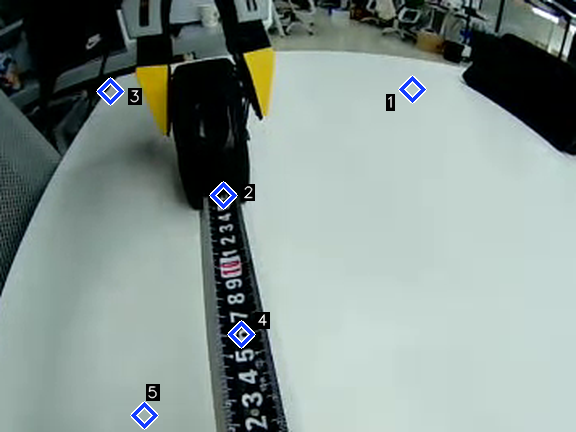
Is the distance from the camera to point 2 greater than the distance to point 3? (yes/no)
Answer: no
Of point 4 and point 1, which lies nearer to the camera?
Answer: point 4
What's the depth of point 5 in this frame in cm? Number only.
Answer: 11.7
